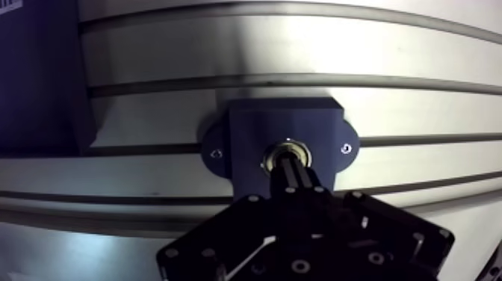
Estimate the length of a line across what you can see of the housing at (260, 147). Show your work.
Actual size ~ 11.5 cm
Edge pixels: (201, 154), (358, 136)
Size in the image = sqrt((358 - 201)**2 + (154 - 136)**2) = 158 px
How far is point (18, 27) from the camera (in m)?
0.161
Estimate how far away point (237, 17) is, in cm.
17.4
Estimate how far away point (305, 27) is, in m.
0.176
